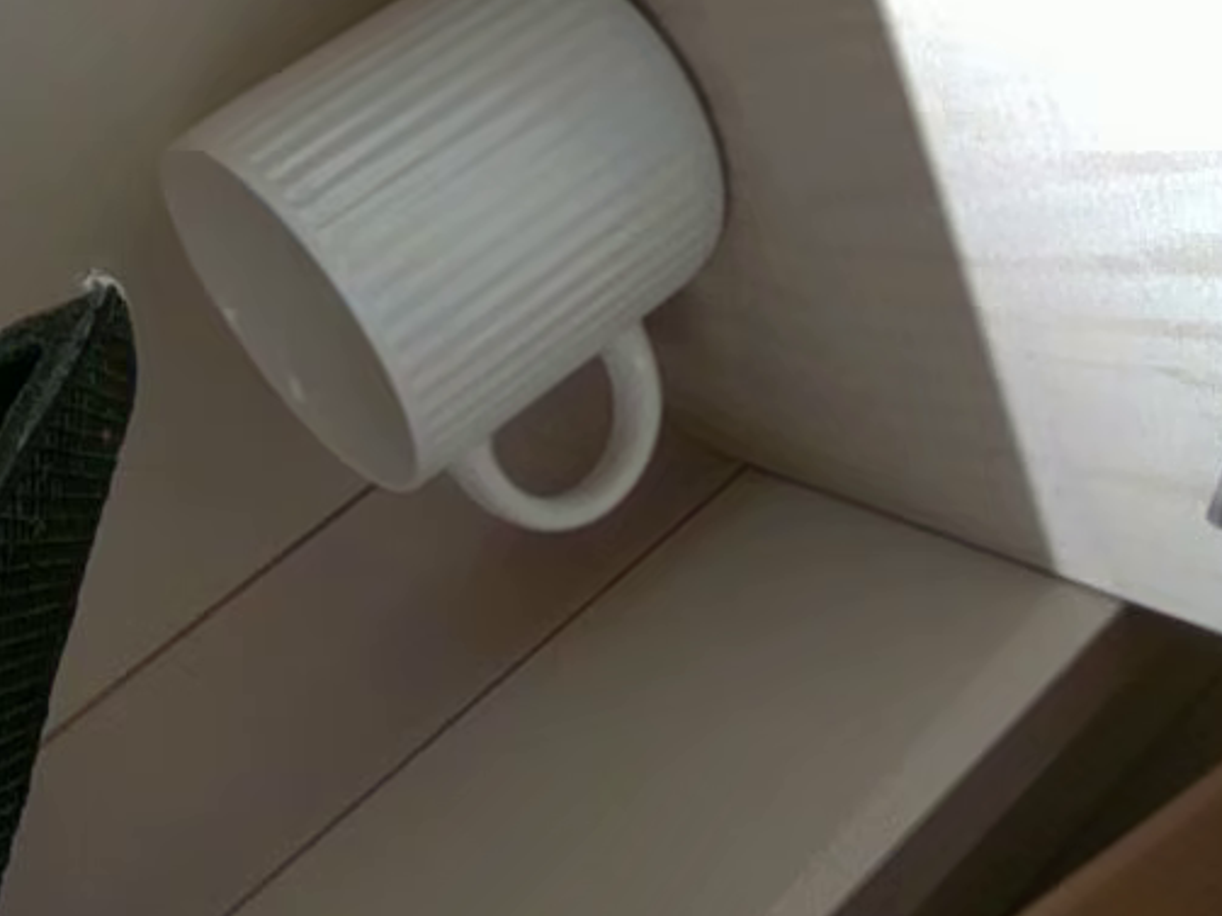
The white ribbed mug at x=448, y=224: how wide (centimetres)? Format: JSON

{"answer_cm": 12.2}

